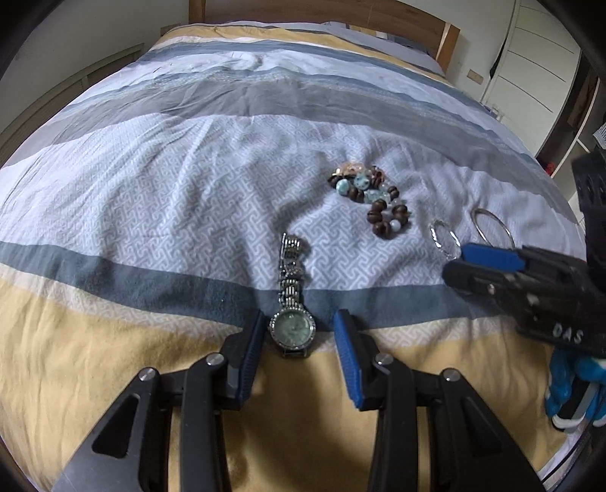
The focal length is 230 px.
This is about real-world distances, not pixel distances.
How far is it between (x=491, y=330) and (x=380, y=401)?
4.74 inches

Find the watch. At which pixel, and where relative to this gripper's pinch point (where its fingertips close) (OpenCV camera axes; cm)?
(292, 328), offset (-0.4, 0.1, -2.3)

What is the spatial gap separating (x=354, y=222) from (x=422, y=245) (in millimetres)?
50

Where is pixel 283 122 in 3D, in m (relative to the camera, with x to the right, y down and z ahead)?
(-0.017, -0.131, 0.205)

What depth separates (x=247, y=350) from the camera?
83mm

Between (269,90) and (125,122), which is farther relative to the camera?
(269,90)

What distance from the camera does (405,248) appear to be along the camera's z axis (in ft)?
0.442

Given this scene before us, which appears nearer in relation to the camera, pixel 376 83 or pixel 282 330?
pixel 282 330

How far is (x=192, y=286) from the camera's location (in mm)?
109

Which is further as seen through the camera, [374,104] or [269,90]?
[374,104]

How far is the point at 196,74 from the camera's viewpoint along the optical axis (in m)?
0.317

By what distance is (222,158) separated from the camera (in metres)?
0.158

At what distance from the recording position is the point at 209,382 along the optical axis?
6.3 cm

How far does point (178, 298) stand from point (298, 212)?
8.6 cm

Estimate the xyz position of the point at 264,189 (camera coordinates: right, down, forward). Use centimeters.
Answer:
(-2.3, -4.3, 14.6)

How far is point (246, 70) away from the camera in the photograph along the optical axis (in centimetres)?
33.7

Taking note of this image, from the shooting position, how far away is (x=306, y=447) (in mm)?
77

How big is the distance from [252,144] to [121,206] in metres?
0.115
